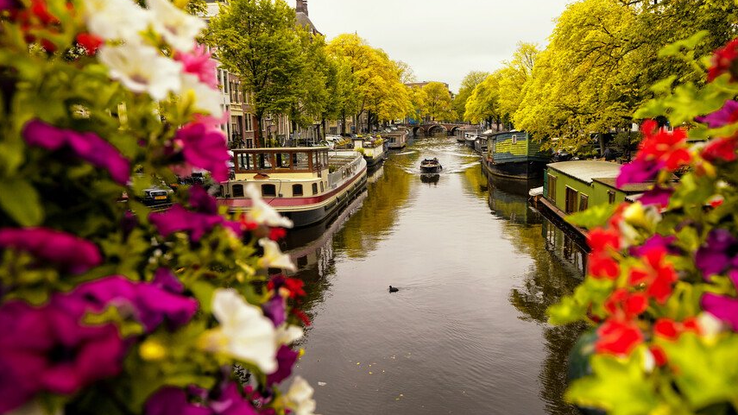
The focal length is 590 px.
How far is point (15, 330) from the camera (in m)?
0.327
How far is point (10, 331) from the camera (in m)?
0.327
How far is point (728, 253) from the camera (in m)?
0.363
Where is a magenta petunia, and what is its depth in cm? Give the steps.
Position in the image: (134, 300)
Edge pixels: (59, 296), (198, 308)
Size in the image = sqrt((198 - 59)^2 + (308 - 296)^2) = 140 px
True size ≈ 7.9 cm
Depth = focal length * true size / size in the image = 590 * 7.9 / 140 = 33.3 cm
